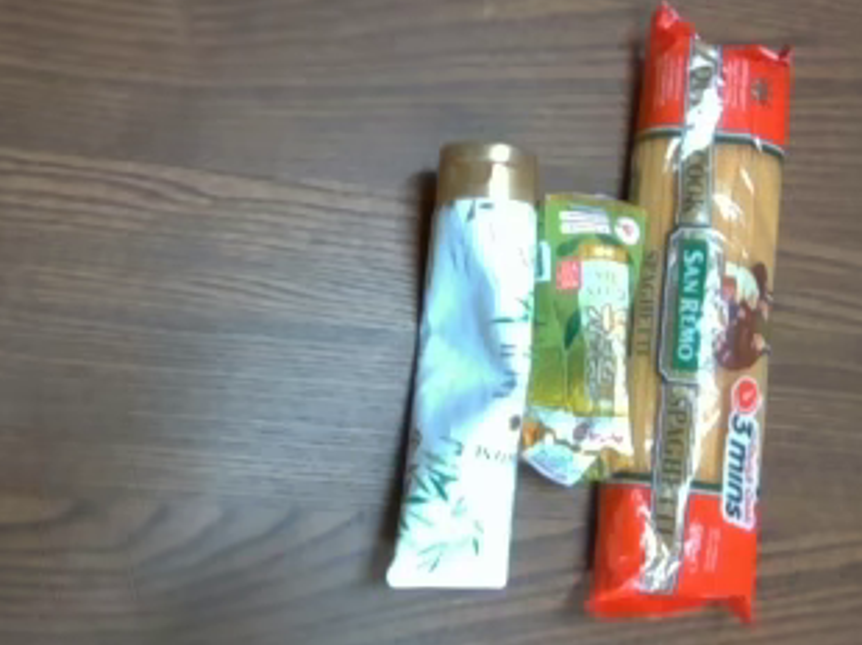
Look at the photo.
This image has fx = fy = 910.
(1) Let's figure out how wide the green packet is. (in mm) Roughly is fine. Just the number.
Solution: 43
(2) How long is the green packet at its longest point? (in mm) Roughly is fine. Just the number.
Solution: 140
